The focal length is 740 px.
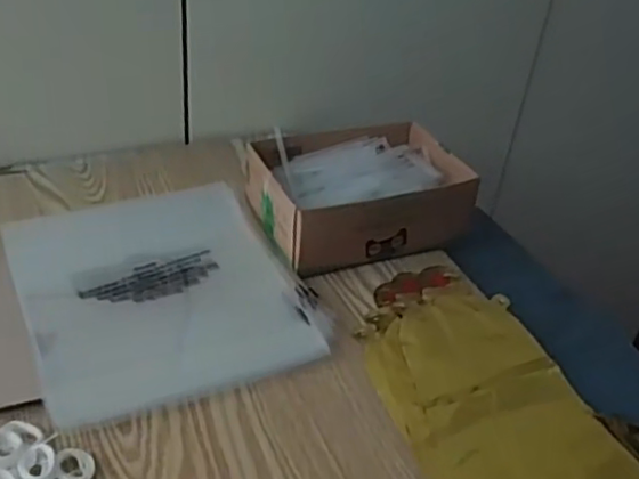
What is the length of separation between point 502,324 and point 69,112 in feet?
1.649

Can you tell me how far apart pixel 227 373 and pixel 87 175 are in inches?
12.15

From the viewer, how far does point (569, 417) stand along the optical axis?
0.541 m

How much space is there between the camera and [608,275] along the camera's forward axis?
1273 millimetres

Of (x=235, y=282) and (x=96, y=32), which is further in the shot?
(x=96, y=32)

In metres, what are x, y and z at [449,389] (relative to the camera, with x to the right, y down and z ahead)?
(0.096, 0.111, 0.546)

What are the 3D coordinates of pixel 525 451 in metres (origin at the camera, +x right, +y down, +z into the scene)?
(0.142, 0.146, 0.509)

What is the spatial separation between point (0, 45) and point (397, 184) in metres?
0.426

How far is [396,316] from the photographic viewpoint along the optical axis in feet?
2.025

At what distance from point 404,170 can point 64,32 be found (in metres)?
0.376

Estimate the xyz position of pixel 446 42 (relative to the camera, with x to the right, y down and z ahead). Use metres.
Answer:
(0.162, -0.251, 0.942)

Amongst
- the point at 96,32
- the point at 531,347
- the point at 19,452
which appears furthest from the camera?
the point at 96,32

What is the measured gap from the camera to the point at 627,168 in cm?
121.5

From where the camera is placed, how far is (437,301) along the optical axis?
25.10 inches

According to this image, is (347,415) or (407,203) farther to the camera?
(407,203)

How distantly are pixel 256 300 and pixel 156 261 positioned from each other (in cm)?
9.4

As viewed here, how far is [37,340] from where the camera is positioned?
54.3 centimetres

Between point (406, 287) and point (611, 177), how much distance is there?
27.82 inches

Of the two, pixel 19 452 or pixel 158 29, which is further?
pixel 158 29

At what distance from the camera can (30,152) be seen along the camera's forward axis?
2.616ft

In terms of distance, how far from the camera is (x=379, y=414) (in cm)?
53.1

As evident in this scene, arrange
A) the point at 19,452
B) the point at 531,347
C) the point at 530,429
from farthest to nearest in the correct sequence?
the point at 531,347
the point at 530,429
the point at 19,452

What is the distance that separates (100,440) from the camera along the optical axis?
48.9cm
